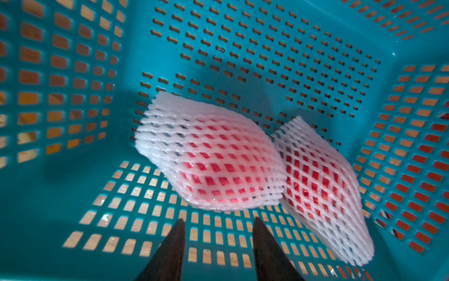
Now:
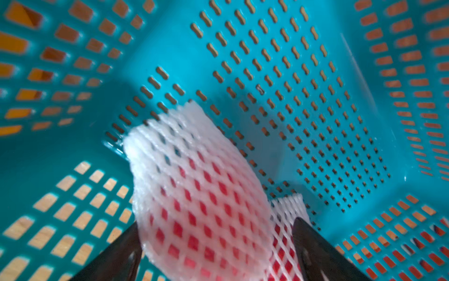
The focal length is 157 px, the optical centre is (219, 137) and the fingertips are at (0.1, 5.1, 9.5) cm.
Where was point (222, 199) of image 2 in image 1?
[227, 143]
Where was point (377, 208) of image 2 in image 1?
[383, 96]
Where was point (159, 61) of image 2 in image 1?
[141, 67]
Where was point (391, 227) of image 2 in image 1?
[401, 104]
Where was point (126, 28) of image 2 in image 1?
[111, 53]
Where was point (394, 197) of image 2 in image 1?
[394, 77]
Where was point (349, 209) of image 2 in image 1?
[357, 111]
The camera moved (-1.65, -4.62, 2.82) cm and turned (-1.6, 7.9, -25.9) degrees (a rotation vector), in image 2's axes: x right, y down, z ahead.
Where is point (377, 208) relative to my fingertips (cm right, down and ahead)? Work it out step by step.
Same point in image 1: (383, 96)
Lens distortion: small, but non-square pixels can throw off triangulation
Depth by eye ≈ 18.7 cm
Right of the camera ≈ 18.8 cm
Down from the camera ≈ 7.9 cm
Offset = (right, down, depth) - fingertips = (18.8, 7.9, 18.7) - (0.1, 5.1, 9.5) = (18.7, 2.8, 9.2) cm
Between the fingers? no
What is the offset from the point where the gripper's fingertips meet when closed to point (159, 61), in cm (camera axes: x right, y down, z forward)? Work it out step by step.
Same point in image 1: (141, 67)
Lens distortion: small
Without the rotation = (141, 67) rotated by (1.6, -7.9, 25.9) degrees = (155, 22)
Shift in y = 22 - 61 = -39 px
Pixels from centre = 22 - 137 = -115 px
Depth = (focal length × move down - pixels from centre × move ahead) / shift = (157 × (-4.62) - (-115) × 2.82) / (-39) = (-725.34 - (-324.3)) / (-39) = -401.04 / (-39) = 10.3 cm
Right of the camera ≈ -4.0 cm
Down from the camera ≈ -4.6 cm
Offset = (right, down, depth) - fingertips = (-4.0, -4.6, 10.3) - (0.1, 5.1, 9.5) = (-4.1, -9.7, 0.8) cm
Between the fingers? no
